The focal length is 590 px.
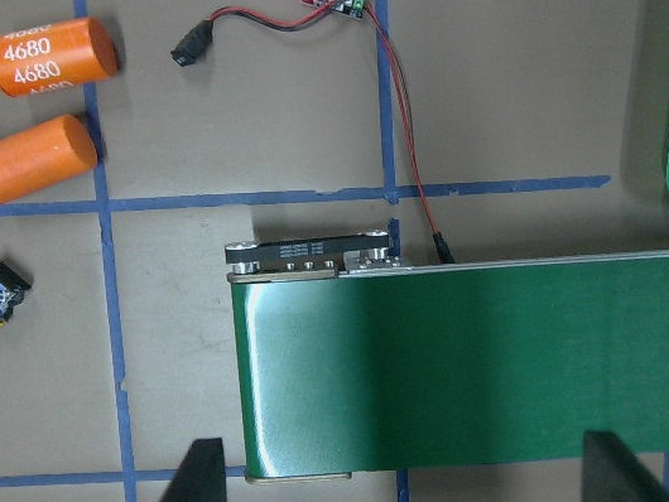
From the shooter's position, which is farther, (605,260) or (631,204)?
(631,204)

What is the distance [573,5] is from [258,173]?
0.291 meters

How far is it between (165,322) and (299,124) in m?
0.203

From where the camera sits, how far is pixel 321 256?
1.456 feet

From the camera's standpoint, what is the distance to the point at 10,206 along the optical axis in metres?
0.496

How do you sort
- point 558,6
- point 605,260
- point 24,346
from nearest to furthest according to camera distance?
point 605,260, point 558,6, point 24,346

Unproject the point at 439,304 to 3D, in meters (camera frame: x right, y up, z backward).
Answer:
(0.077, -0.039, -0.426)

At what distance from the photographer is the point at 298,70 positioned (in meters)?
0.474

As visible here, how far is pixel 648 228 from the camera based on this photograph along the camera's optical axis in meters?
0.488

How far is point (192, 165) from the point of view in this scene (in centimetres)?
48.7

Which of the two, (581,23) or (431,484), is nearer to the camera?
(581,23)

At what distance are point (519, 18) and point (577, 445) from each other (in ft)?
1.112

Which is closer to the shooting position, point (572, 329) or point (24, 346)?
point (572, 329)

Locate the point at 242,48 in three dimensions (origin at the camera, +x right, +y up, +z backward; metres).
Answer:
(-0.074, 0.164, -0.472)

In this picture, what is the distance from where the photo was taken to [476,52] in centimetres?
47.0

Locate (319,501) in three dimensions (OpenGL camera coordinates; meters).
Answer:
(-0.013, -0.223, -0.526)

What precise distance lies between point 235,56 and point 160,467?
359 millimetres

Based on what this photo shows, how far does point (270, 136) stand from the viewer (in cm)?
48.2

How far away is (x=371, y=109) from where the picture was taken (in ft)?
1.566

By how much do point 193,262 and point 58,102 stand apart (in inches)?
6.71

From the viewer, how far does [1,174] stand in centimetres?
45.1

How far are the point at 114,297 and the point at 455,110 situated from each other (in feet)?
1.070

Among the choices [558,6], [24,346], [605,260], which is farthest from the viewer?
[24,346]
